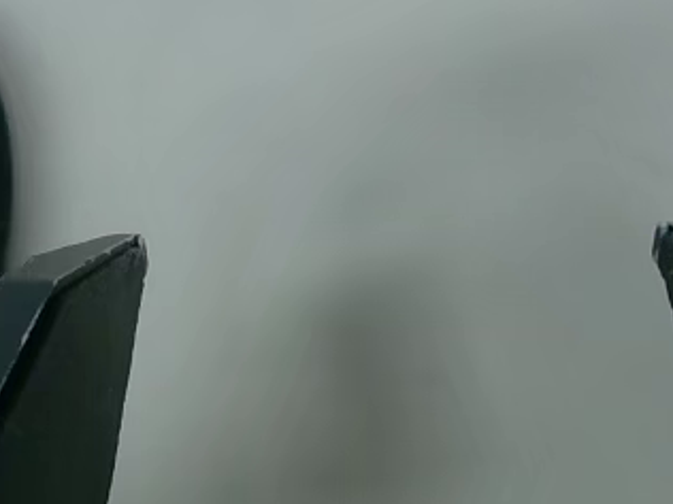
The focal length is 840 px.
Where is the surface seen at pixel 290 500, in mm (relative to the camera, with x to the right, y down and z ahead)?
(-7, 35, 122)

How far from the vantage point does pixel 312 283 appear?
141mm

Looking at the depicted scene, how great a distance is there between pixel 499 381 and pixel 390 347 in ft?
0.057

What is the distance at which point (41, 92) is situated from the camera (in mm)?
169

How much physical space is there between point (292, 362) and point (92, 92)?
0.241 feet

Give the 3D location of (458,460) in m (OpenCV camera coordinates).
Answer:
(0.017, 0.030, 0.124)

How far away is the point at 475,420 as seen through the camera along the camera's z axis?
0.417ft

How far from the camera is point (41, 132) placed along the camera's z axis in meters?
0.164

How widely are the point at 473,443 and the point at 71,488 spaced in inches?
2.55

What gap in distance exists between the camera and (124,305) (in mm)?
96

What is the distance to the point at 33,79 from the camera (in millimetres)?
171

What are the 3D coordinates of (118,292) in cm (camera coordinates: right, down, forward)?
(-2.4, 0.4, 9.4)

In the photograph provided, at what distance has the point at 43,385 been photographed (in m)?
0.070

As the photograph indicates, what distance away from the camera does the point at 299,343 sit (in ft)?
0.445

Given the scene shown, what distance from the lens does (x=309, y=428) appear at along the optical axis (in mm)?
128
